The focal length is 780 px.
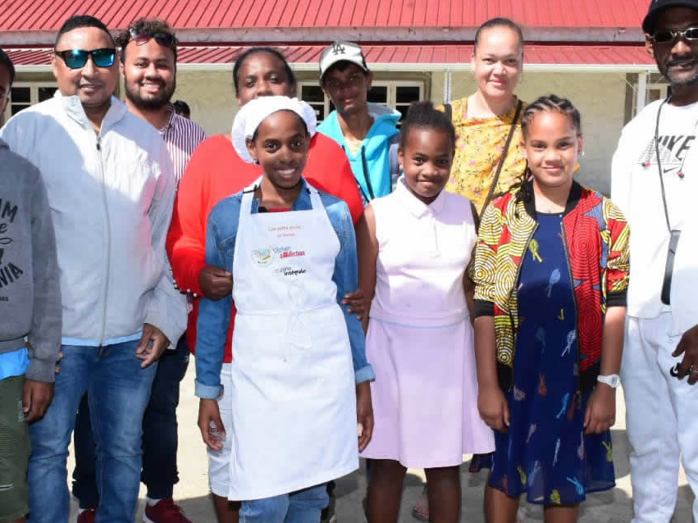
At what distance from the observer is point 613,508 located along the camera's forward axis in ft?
11.6

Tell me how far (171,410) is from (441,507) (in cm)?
123

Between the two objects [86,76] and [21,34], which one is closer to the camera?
[86,76]

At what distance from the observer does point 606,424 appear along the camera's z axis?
8.93ft

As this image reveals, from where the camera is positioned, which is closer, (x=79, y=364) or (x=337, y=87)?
(x=79, y=364)

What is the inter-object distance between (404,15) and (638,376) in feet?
49.9

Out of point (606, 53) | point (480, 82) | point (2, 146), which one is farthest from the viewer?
point (606, 53)

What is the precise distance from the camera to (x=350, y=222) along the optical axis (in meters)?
2.57

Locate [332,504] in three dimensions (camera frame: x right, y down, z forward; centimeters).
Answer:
(-7, 105, 336)

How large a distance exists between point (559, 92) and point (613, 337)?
14.8m

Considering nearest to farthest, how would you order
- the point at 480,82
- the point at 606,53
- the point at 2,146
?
the point at 2,146 → the point at 480,82 → the point at 606,53

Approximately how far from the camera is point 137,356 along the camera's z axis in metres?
2.76

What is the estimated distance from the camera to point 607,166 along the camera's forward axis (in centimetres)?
1710

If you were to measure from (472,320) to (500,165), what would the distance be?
65 centimetres

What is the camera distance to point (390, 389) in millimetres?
2791

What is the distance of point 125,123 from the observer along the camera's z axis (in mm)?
2794

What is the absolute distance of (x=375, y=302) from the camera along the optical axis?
2.86 metres

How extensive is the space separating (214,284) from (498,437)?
3.86 feet

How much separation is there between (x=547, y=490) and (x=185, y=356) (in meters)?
1.57

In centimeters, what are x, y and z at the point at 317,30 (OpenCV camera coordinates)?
(-68, -503, 1687)

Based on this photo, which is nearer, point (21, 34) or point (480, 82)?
point (480, 82)

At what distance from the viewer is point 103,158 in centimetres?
267

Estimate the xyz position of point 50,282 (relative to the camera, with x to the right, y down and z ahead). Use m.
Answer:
(-0.97, 0.07, 2.49)
